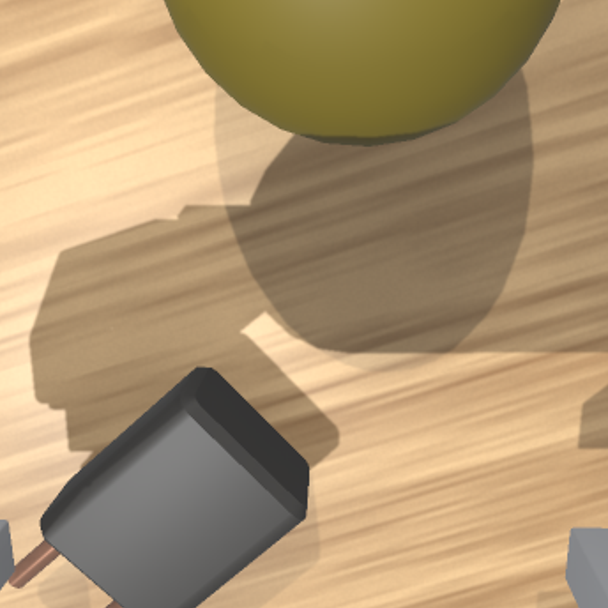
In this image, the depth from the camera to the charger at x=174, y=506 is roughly five inches.
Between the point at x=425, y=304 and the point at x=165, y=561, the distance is three inches.
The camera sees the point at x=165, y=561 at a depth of five inches.
